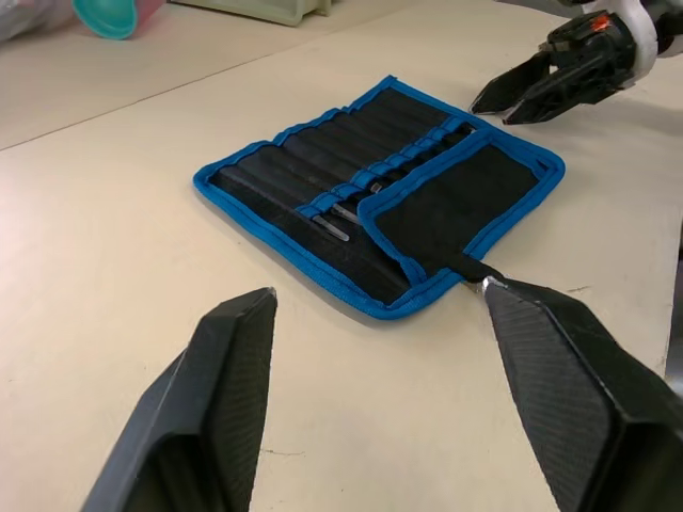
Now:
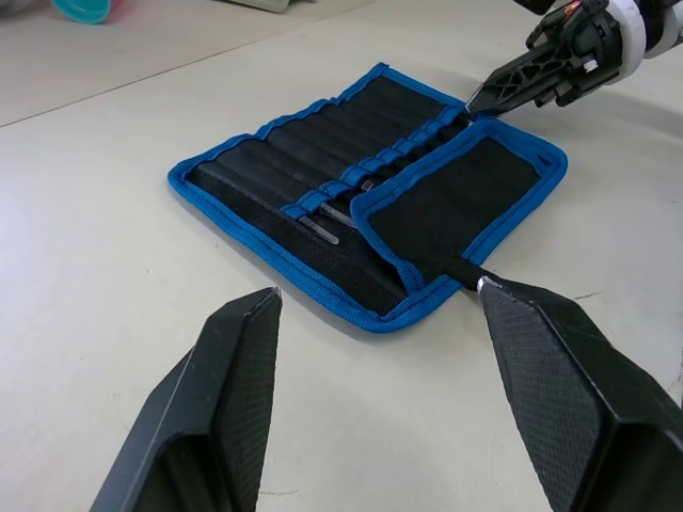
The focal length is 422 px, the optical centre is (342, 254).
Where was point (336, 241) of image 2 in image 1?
[347, 238]
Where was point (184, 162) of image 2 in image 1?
[207, 166]
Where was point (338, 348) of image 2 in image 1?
[348, 332]
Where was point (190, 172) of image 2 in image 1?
[213, 175]
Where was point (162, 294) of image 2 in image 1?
[190, 284]
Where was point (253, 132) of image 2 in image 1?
[271, 139]
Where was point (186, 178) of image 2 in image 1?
[209, 181]
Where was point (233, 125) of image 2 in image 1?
[252, 131]
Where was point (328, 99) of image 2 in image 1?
[339, 108]
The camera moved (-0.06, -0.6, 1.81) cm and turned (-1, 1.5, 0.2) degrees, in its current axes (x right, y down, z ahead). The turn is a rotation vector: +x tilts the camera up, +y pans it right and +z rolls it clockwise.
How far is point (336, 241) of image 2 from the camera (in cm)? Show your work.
Match in image 1: (347, 238)
Lens distortion: small
With the camera's turn undone = (347, 238) rotated by (1, -1.5, -0.2) degrees = (336, 231)
Parallax in y = 231 - 241 = -10 px
Pixels from centre = 231 - 254 = -23 px
Depth = (focal length * move down - pixels from centre * move ahead) / parallax = (422 * (-0.6) - (-23) * 1.81) / (-10) = (-253.2 - (-41.63)) / (-10) = -211.57 / (-10) = 21.2 cm
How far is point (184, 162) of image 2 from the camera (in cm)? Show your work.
Match in image 1: (207, 166)
Lens distortion: small
With the camera's turn undone = (207, 166) rotated by (1, -1.5, -0.2) degrees = (194, 158)
Parallax in x = 194 - 184 = 10 px
Pixels from centre = 194 - 342 = -148 px
Depth = (focal length * move right - pixels from centre * move ahead) / parallax = (422 * (-0.06) - (-148) * 1.81) / 10 = (-25.32 - (-267.88)) / 10 = 242.56 / 10 = 24.3 cm
